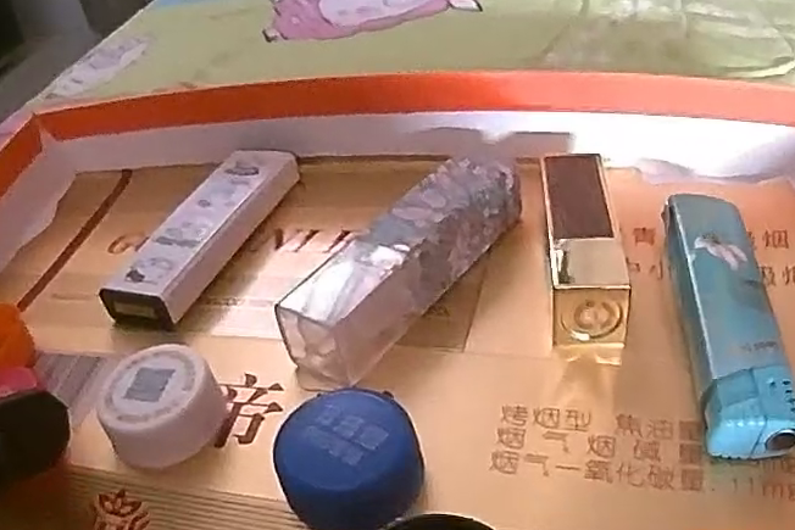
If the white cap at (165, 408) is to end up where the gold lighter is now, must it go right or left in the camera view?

right

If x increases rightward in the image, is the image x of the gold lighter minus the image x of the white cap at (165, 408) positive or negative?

positive

